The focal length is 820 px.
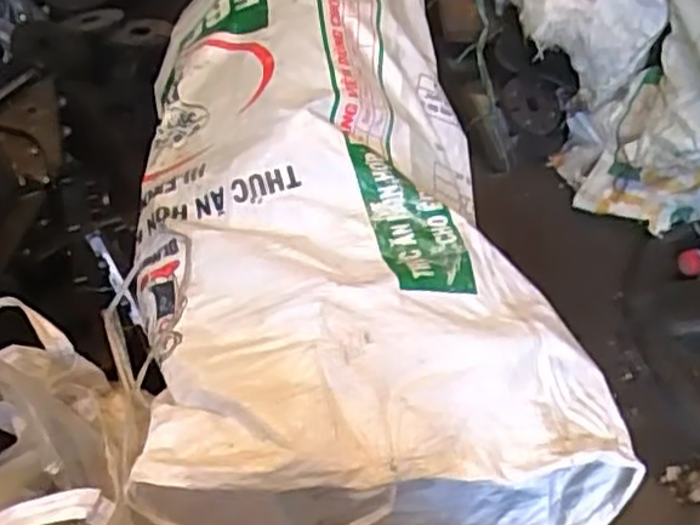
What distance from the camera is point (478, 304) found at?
851 mm

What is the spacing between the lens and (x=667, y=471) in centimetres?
98.9

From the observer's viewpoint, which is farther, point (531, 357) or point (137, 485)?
point (531, 357)

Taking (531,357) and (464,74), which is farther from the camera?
(464,74)

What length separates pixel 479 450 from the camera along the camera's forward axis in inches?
30.12

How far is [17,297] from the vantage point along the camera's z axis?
0.808 metres

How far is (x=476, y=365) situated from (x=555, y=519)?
0.223m

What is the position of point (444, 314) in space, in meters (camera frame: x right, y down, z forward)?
(0.092, 0.051, 0.818)

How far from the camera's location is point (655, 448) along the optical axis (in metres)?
1.011

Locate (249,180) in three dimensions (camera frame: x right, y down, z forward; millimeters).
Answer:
(-113, -92, 901)

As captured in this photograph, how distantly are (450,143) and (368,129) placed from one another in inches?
6.64

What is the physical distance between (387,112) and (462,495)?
0.453 m

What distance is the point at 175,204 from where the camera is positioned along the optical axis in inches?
36.67

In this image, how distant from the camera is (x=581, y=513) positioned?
0.862 metres

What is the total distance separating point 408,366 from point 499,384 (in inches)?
3.59

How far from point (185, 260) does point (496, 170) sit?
639 mm

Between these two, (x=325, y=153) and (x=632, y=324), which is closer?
(x=325, y=153)

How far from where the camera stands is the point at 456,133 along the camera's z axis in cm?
110.2

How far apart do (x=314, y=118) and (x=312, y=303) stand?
0.791ft

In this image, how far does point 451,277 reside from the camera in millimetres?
852

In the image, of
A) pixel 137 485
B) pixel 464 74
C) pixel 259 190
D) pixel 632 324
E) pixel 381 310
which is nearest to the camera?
pixel 137 485

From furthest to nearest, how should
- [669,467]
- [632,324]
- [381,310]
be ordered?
[632,324], [669,467], [381,310]

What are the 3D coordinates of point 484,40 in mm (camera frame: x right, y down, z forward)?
(237, -395, 1459)
